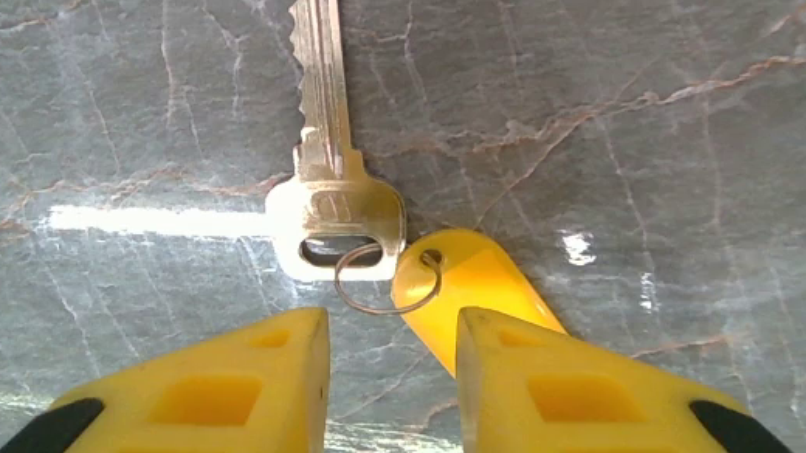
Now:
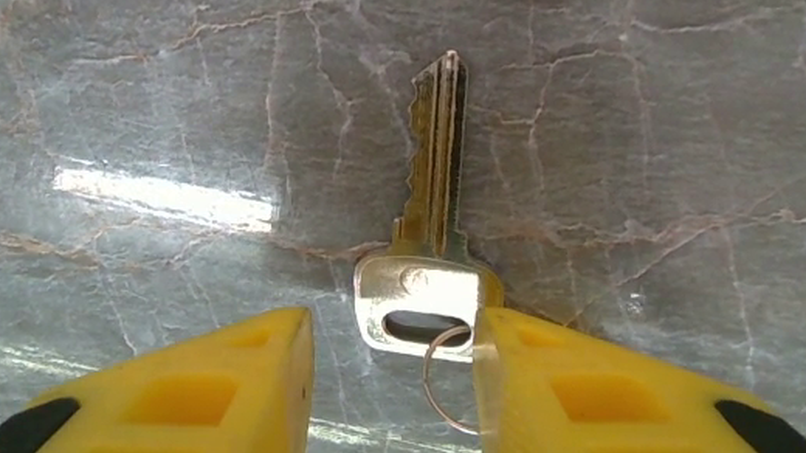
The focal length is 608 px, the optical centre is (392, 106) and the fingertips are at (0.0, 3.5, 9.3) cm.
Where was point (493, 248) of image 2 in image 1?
[391, 165]
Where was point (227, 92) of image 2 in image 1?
[125, 44]
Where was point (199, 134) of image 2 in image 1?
[105, 89]
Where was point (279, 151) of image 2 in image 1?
[181, 95]
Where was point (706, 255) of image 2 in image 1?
[586, 146]
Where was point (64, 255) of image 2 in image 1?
out of view
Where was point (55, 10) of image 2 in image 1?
out of view
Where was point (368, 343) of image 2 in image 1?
[291, 276]
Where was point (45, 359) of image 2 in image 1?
out of view
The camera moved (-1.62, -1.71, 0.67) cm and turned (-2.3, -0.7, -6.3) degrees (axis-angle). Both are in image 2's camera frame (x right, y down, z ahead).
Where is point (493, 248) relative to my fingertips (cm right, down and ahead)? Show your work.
Same point in image 1: (391, 165)
Lens distortion: small
With the camera's turn undone = (391, 165) rotated by (2.3, 0.7, 6.3) degrees = (393, 140)
Shift in y = 140 - 248 = -108 px
Pixels from centre = 140 - 106 = 34 px
Depth = (focal length × move down - pixels from centre × move ahead) / shift = (608 × (-1.71) - 34 × 0.67) / (-108) = (-1039.68 - 22.78) / (-108) = -1062.46 / (-108) = 9.8 cm
Right of the camera = (x - centre x) × depth / focal length = (493 - 392) × 9.8 / 608 = 1.6 cm
Down from the camera = (y - centre y) × depth / focal length = (248 - 106) × 9.8 / 608 = 2.3 cm
From the fingertips = (right, down, depth) - fingertips = (1.6, 2.3, 9.8) - (0.0, 3.5, 9.3) = (1.6, -1.2, 0.5) cm
If I closed now, would that point be between the fingertips? maybe
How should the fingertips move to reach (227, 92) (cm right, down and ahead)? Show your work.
Same point in image 1: (125, 44)
Lens distortion: small
With the camera's turn undone = (125, 44) rotated by (2.3, 0.7, 6.3) degrees = (142, -9)
Shift in y = -9 - 92 = -101 px
Pixels from centre = -9 - 106 = -115 px
Depth = (focal length × move down - pixels from centre × move ahead) / shift = (608 × (-1.71) - (-115) × 0.67) / (-101) = (-1039.68 - (-77.05)) / (-101) = -962.63 / (-101) = 9.5 cm
Right of the camera = (x - centre x) × depth / focal length = (227 - 392) × 9.5 / 608 = -2.6 cm
Down from the camera = (y - centre y) × depth / focal length = (92 - 106) × 9.5 / 608 = -0.2 cm
From the fingertips = (right, down, depth) - fingertips = (-2.6, -0.2, 9.5) - (0.0, 3.5, 9.3) = (-2.6, -3.7, 0.2) cm
If I closed now, would that point be between the fingertips? no
